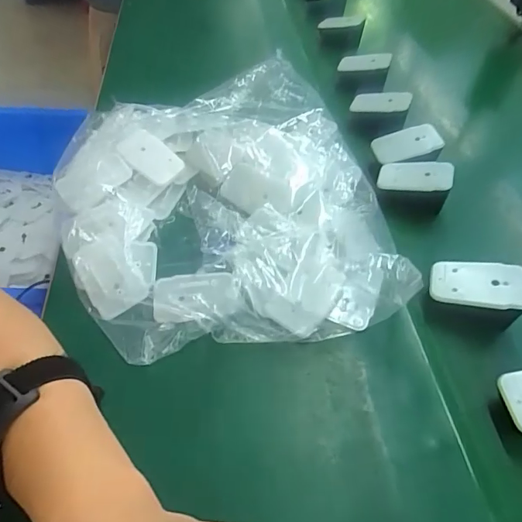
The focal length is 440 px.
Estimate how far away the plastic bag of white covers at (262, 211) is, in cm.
40.0
